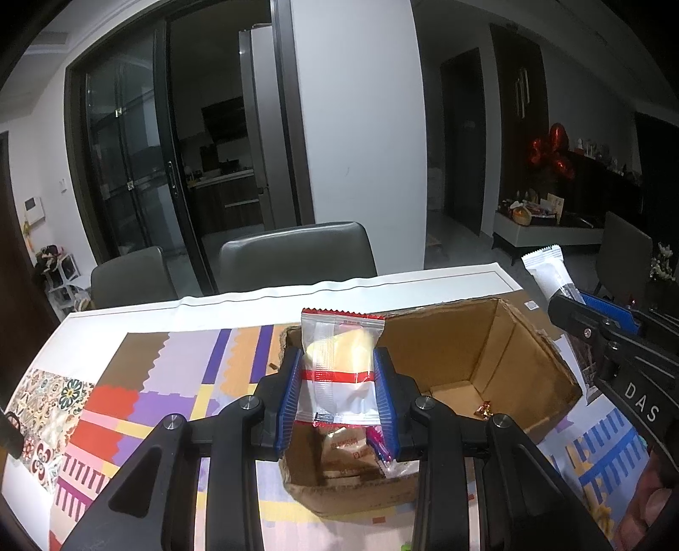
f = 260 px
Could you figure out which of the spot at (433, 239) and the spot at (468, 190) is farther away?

spot at (468, 190)

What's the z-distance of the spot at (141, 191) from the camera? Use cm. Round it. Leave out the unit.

120

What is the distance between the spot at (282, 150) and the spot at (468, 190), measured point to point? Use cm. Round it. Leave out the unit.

235

